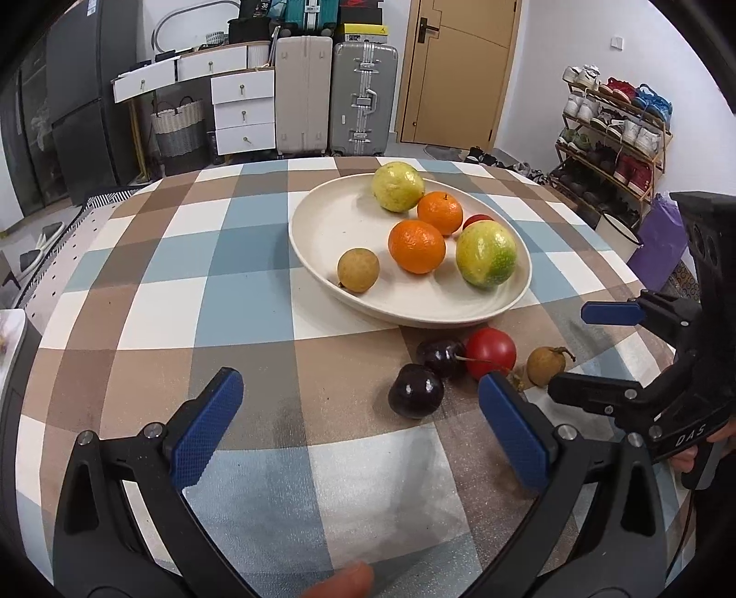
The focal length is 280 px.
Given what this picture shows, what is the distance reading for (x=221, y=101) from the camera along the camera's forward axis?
1412mm

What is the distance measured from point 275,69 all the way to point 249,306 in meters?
1.825

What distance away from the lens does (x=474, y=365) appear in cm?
18.0

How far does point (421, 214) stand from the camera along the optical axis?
309 mm

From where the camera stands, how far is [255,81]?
1.353m

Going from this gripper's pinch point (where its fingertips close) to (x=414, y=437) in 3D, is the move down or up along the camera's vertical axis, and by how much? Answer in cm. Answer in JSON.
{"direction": "down", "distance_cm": 6.2}

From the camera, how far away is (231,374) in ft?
0.340

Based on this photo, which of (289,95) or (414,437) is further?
(289,95)

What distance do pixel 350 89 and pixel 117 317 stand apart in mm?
1835

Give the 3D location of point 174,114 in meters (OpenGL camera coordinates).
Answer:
(-1.289, 1.211, -1.366)

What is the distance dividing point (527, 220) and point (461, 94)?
2.554 metres

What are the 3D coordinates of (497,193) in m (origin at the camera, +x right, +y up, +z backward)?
(0.251, 0.175, -0.455)

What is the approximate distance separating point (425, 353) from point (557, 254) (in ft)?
0.990

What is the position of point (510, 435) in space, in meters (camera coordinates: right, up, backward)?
(0.053, -0.052, -0.080)

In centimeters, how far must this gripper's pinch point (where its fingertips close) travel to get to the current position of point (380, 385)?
7.1

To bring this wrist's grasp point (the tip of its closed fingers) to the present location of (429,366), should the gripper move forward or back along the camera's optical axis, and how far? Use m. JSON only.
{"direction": "forward", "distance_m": 0.054}

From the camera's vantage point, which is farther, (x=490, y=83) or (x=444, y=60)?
(x=490, y=83)

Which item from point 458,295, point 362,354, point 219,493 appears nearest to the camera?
point 219,493

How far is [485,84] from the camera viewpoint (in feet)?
6.692

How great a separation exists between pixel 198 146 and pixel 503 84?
9.309 feet

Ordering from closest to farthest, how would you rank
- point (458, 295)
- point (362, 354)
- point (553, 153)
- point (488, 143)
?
point (362, 354), point (458, 295), point (553, 153), point (488, 143)

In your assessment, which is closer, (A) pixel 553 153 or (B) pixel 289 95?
(B) pixel 289 95

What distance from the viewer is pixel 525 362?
20.9 centimetres

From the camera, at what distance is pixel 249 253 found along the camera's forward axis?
277mm

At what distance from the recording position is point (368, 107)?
1591 mm

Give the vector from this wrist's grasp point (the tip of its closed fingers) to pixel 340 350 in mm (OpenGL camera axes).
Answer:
(-14, -11, -79)

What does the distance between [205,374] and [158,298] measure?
0.103 meters
